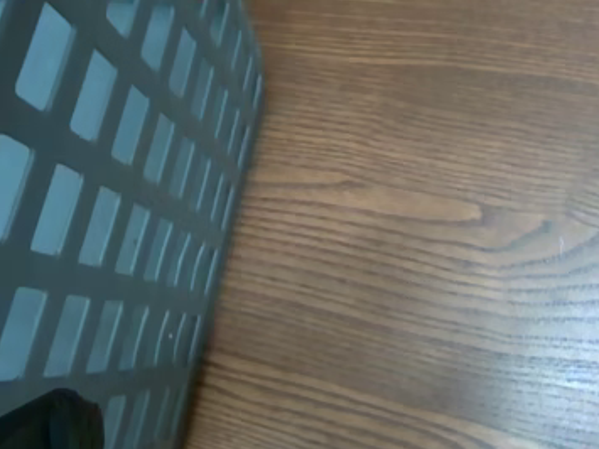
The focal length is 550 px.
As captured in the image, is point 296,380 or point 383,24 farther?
point 383,24

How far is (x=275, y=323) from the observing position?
1.097ft

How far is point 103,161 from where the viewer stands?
0.20m

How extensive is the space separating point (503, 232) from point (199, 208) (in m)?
0.17

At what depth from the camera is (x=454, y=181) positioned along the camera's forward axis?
0.33 m

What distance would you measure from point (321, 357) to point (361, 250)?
0.221ft

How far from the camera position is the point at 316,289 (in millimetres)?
332

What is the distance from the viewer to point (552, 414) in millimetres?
284

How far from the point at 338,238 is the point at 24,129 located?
0.682 ft

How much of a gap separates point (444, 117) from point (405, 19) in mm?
75

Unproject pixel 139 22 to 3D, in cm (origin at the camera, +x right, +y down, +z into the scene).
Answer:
(-5.7, -7.2, 20.2)

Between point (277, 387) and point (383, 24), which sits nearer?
point (277, 387)

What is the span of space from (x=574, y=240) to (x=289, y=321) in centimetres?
17.3

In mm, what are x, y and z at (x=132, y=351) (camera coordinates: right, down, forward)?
(-71, 54, 241)

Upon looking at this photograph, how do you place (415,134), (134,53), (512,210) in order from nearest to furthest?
1. (134,53)
2. (512,210)
3. (415,134)

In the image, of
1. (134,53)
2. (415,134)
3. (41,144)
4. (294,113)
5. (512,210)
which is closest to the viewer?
(41,144)

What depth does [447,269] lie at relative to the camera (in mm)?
315

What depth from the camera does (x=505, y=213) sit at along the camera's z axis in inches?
12.36

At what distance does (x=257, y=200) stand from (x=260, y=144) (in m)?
0.04

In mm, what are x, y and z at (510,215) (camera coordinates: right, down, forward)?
(124, -6, 313)

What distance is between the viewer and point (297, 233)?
34.3 cm

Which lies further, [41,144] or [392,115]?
[392,115]

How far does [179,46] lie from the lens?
0.24m
